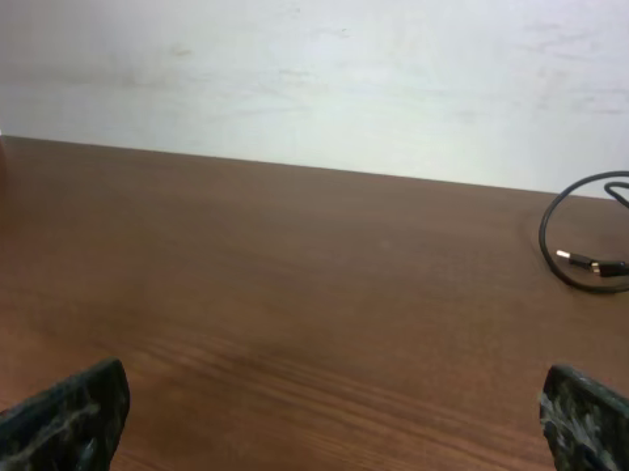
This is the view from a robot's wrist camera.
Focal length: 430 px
<question>The point at (404, 232) or the point at (557, 349), farther from camera? Answer in a sentence.</question>
<answer>That's the point at (404, 232).</answer>
<question>is the point at (385, 234) closer than 31 in to the camera
Answer yes or no.</question>
<answer>Yes.</answer>
<question>Guess how far the point at (282, 308) is from the lens. Roughly is fine. Answer in a sentence.</question>
<answer>The point at (282, 308) sits about 15 in away.</answer>
<question>Give the depth of the point at (229, 416) relative to the camera. Roughly is fine. Tell me briefly.</question>
<answer>About 12 in from the camera.</answer>
